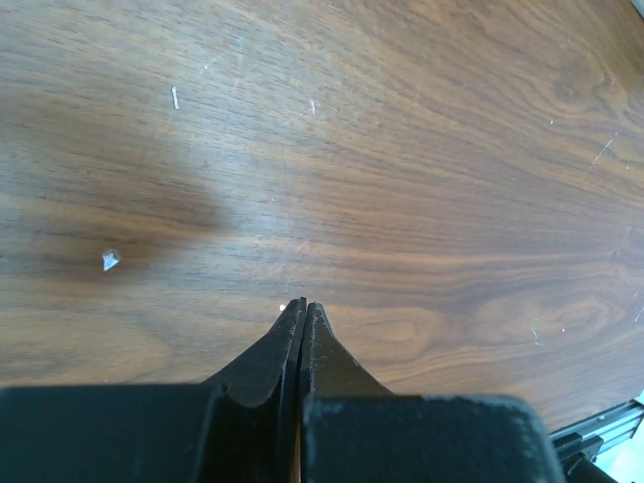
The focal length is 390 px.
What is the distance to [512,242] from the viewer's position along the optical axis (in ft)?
1.009

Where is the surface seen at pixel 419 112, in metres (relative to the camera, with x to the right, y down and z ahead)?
(0.049, -0.072, 0.213)

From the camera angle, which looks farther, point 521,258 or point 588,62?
point 521,258

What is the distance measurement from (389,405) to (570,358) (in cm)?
52.9

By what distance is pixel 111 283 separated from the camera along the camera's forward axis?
16.1cm

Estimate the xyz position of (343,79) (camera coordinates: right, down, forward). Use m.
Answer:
(0.007, -0.077, 0.183)

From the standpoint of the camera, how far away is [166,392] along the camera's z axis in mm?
33

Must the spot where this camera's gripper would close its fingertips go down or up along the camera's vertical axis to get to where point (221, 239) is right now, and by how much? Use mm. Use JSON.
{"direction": "up", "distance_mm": 27}

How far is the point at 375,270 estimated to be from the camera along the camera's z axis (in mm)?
239

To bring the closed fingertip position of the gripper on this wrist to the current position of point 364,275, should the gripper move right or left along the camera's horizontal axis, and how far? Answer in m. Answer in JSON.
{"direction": "right", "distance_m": 0.030}

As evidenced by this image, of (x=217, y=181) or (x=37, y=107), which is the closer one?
(x=37, y=107)

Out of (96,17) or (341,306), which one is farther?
(341,306)

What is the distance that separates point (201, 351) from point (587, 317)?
1.437 feet

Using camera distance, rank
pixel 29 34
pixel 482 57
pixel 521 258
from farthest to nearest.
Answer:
pixel 521 258
pixel 482 57
pixel 29 34

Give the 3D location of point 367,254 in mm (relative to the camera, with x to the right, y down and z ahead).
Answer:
(23, 5, 230)

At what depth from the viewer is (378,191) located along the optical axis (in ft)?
0.717

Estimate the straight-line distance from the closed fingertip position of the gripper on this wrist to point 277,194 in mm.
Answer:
64

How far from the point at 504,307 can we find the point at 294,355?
29.4 cm

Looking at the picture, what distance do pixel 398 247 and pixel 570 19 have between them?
0.185 metres

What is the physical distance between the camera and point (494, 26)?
0.720 ft

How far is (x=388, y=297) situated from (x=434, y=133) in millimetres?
104

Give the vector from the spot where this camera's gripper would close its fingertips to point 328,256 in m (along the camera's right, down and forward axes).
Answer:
(0.008, -0.018, 0.068)

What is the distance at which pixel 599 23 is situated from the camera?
0.267 metres

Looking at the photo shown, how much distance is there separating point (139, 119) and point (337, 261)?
4.74 inches

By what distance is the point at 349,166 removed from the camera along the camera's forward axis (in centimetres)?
20.2

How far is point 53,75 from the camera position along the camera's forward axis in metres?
0.128

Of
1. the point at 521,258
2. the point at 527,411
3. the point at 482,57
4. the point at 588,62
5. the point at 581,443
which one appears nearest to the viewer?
the point at 527,411
